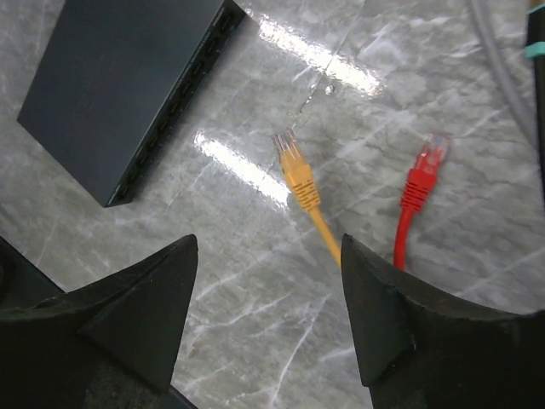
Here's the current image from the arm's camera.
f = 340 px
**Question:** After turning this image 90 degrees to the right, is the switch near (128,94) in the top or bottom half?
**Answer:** Top

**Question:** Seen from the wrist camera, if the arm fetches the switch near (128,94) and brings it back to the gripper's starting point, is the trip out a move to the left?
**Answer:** Yes

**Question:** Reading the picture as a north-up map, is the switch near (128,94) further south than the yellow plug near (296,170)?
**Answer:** No

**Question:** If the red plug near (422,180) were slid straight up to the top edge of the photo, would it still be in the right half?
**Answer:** Yes

